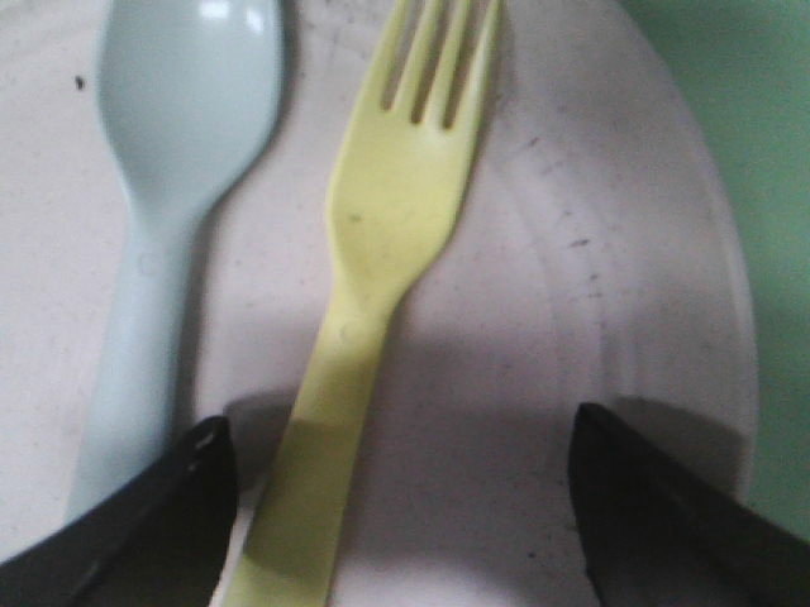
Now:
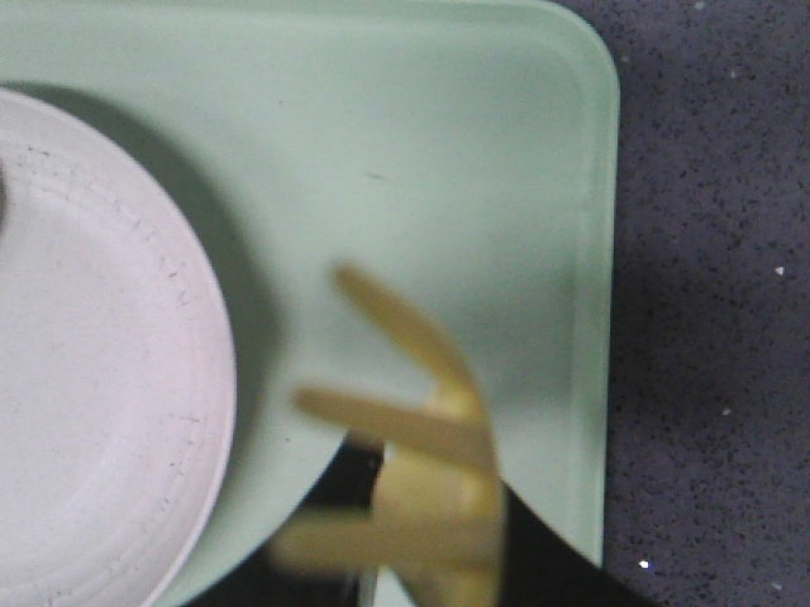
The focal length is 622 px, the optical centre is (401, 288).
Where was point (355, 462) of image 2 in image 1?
on the gripper
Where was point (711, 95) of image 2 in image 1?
out of view
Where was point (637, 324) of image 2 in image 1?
out of view
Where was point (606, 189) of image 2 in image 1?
out of view
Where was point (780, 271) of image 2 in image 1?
out of view
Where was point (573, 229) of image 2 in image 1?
out of view
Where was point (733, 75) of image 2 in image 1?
out of view
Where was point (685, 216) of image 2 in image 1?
out of view
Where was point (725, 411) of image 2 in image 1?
out of view
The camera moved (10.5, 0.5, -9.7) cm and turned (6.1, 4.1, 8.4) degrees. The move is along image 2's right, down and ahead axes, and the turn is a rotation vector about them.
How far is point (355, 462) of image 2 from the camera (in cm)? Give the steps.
Same point in image 1: it moves with the camera, so can't triangulate
Depth ≈ 9.3 cm
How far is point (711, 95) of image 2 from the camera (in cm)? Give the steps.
Same point in image 1: out of view, so can't triangulate
Depth ≈ 23.1 cm
